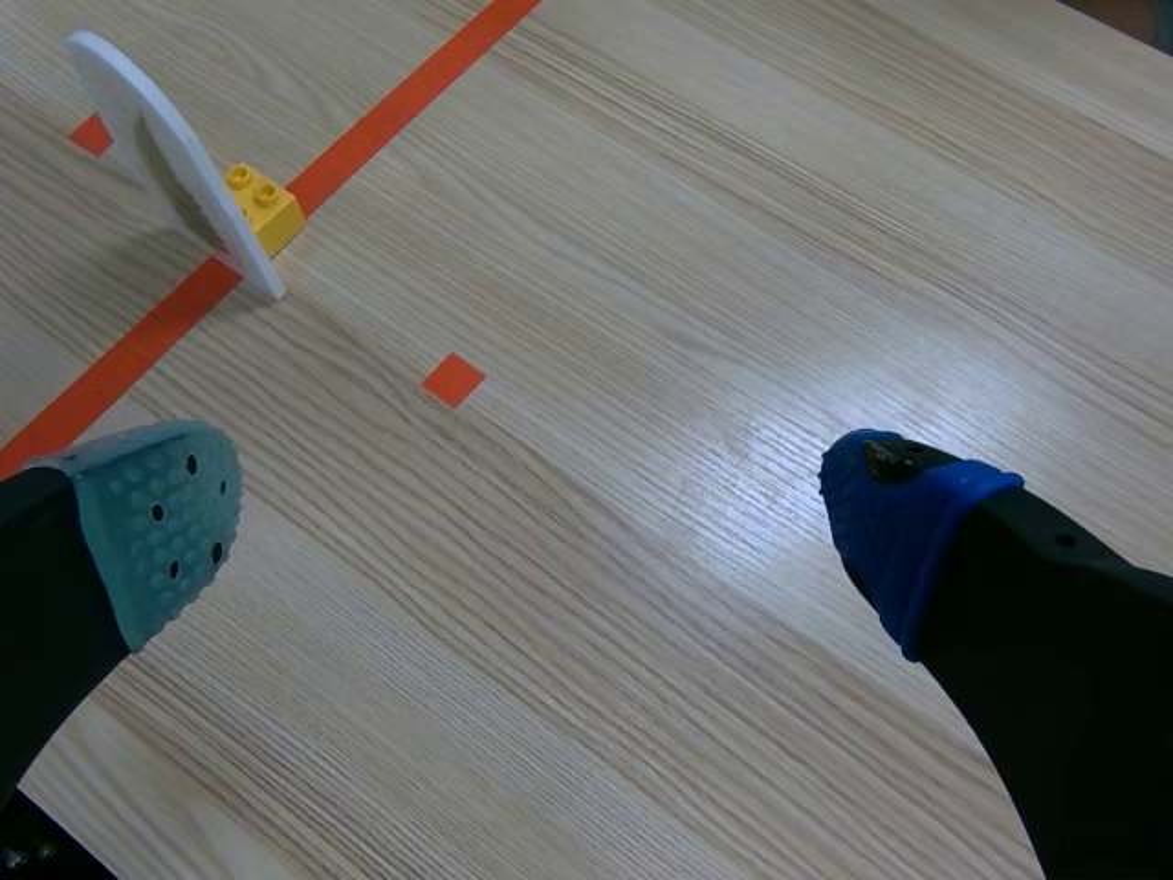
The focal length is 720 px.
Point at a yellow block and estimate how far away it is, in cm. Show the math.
Location: (275, 215)
Edge pixels: (241, 163), (289, 238)
Apparent size = √((289 − 241)² + (238 − 163)²) = 89 px
Actual size ≈ 3.7 cm
Depth = focal length × actual size ÷ apparent size = 720 × 3.7 ÷ 89 = 29.9 cm
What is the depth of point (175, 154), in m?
0.249
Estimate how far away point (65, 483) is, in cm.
7.8
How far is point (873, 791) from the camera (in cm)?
26.1
